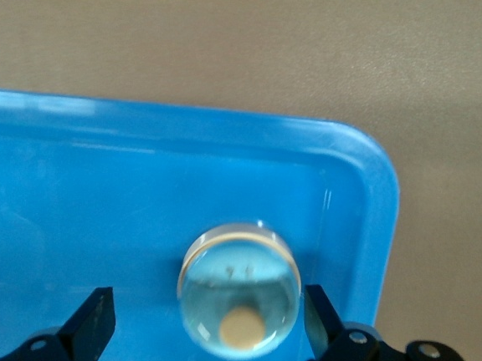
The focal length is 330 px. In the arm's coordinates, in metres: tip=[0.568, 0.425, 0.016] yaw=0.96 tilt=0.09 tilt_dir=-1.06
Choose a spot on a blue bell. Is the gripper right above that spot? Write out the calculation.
Blue bell: at (238, 290)
Spot straight below the gripper: (209, 291)
Gap right in the image: about 0.015 m
Gap up in the image: about 0.013 m
Image right, in the arm's axes = (cos(yaw), sin(yaw)) = (cos(0.96), sin(0.96)) = (0.574, 0.819)
Image up, in the arm's axes = (-sin(yaw), cos(yaw)) = (-0.819, 0.574)
Move = gap right * image right + gap up * image up = 0.015 * (0.574, 0.819) + 0.013 * (-0.819, 0.574) = (-0.002, 0.020) m
New position = tip + move = (0.568, 0.425) + (-0.002, 0.020) = (0.566, 0.445) m
Length of the move = sqrt((-0.002)^2 + 0.020^2) = 0.02010 m
Lined up (within 0.02 m)? 0.02010 >= 0.02, so no
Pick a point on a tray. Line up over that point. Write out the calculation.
Tray: at (362, 224)
Spot straight below the gripper: (209, 291)
Gap right in the image: about 0.071 m
Gap up in the image: about 0.040 m
Image right, in the arm's axes = (cos(yaw), sin(yaw)) = (cos(0.96), sin(0.96)) = (0.574, 0.819)
Image up, in the arm's axes = (-sin(yaw), cos(yaw)) = (-0.819, 0.574)
Move = gap right * image right + gap up * image up = 0.071 * (0.574, 0.819) + 0.040 * (-0.819, 0.574) = (0.008, 0.081) m
New position = tip + move = (0.568, 0.425) + (0.008, 0.081) = (0.576, 0.506) m
Length of the move = sqrt(0.008^2 + 0.081^2) = 0.081 m
Lined up before the move (within 0.02 m)? 0.081 >= 0.02, so no
